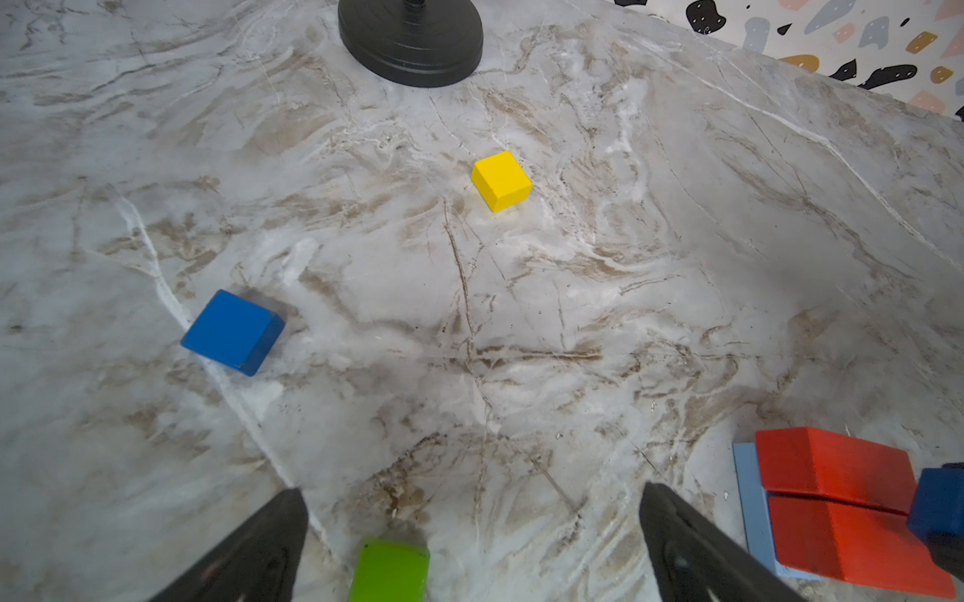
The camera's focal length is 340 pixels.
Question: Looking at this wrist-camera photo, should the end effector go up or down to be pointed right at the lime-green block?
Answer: down

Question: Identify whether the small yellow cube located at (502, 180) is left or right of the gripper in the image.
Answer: right

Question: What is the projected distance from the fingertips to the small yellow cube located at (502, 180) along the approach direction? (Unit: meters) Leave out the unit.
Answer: 0.178

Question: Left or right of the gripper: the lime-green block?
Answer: left

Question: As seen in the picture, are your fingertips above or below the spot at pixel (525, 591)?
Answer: above

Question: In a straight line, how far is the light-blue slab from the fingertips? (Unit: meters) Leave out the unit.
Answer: 0.188

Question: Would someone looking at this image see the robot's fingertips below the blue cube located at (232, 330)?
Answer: yes

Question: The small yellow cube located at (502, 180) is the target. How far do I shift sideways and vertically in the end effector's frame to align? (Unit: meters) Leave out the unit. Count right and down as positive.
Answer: 0.020, -0.061

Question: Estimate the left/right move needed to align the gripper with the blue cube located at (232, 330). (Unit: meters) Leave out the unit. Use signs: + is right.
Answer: -0.114

